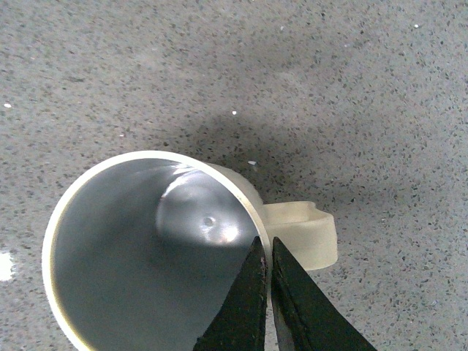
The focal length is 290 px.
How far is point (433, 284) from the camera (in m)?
0.193
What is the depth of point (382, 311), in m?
0.193
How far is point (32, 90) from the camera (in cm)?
19.7
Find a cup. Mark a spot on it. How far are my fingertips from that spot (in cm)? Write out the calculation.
Where the fingertips would meet: at (257, 244), depth ≈ 10.0 cm
Cup: at (150, 234), depth ≈ 16.7 cm
Forward = object depth - fingertip depth = 16.7 - 10.0 = 6.7 cm
Right of the fingertips ≈ -5.6 cm
Down from the fingertips ≈ 0.9 cm
Straight-line distance = sqrt(forward^2 + right^2 + down^2) = sqrt(6.7^2 + (-5.6)^2 + 0.9^2) = 8.8 cm
